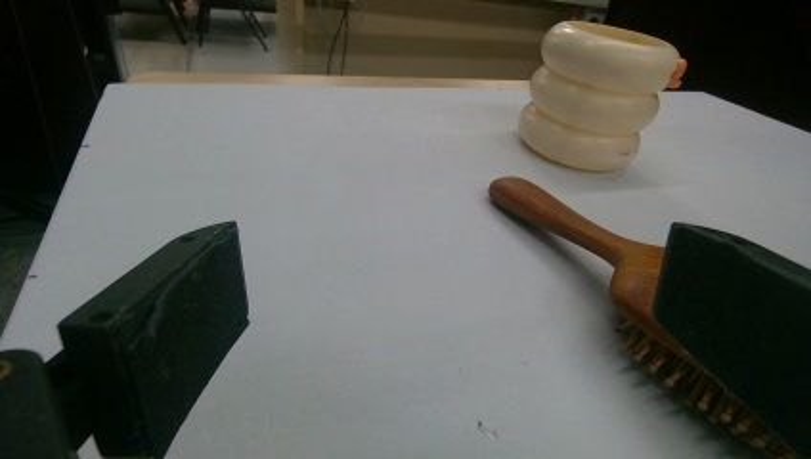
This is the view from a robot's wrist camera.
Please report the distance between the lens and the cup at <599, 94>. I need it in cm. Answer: 30.7cm
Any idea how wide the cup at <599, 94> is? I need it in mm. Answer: 99mm
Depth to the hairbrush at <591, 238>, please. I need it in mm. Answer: 222mm
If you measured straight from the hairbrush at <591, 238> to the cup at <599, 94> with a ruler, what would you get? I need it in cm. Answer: 14.2cm
